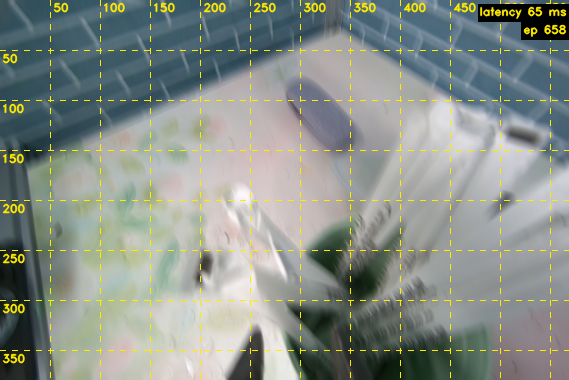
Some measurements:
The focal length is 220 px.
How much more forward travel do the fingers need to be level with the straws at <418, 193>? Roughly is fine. 5 centimetres
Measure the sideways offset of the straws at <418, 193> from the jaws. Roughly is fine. 7 centimetres right
